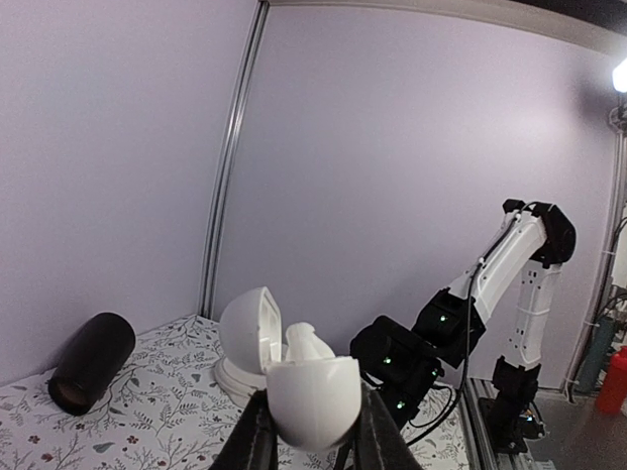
Query: Compute the depth of the surface at 369,70 in camera coordinates. Tell me briefly.
Result: Maybe 80.4cm.
Query: Nearer to camera: the surface at 77,332, or the surface at 221,275? Tell me briefly.
Result: The surface at 77,332 is closest.
Query: What distance is the surface at 570,177 from the camera at? Tell me briefly.
Result: Approximately 67.2cm.
Query: Who is nearer to the camera, the surface at 240,35 or the surface at 238,323? Tell me briefly.
Result: The closer one is the surface at 238,323.
Query: How far away from the viewer does the surface at 152,218 sit? Tell me briefly.
Result: The camera is 69.0cm from the surface at 152,218.
Query: how far is it the surface at 570,177 to the surface at 221,275
Tell me briefly.
Result: It comes to 96.1cm.
